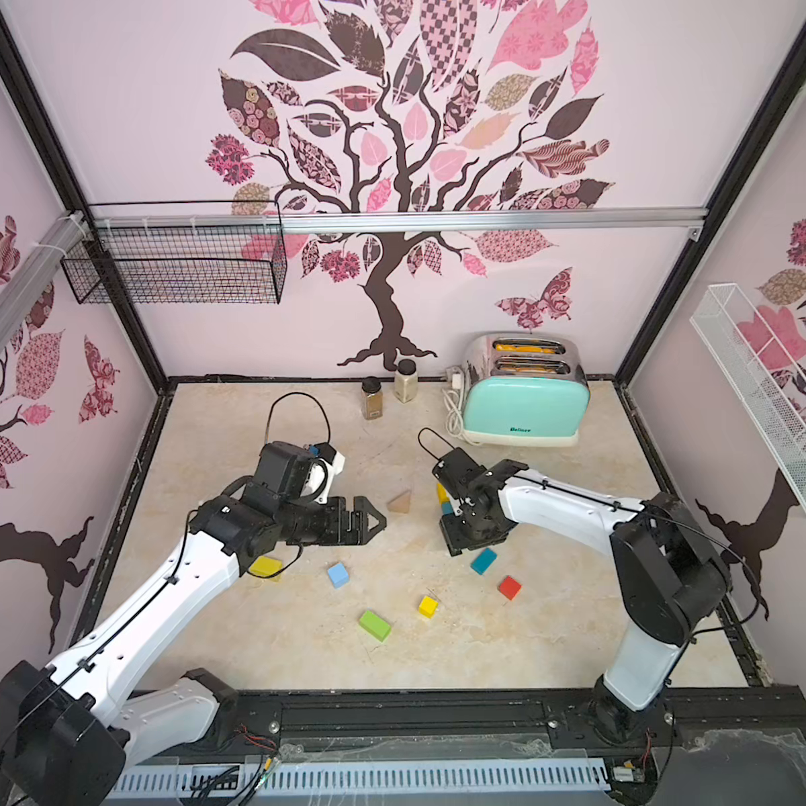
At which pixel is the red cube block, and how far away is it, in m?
(509, 586), 0.896 m
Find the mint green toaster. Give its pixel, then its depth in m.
(522, 390), 0.994 m
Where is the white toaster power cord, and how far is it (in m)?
(455, 377), 1.089 m
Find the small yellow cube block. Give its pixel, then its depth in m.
(428, 606), 0.857 m
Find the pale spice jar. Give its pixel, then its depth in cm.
(406, 377), 113.3 cm
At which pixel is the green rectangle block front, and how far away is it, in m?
(374, 622), 0.843 m
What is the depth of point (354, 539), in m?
0.66
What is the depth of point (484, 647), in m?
0.83
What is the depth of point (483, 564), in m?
0.93
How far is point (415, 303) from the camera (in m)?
1.12
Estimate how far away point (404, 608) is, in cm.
87.6
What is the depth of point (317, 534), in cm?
66.8
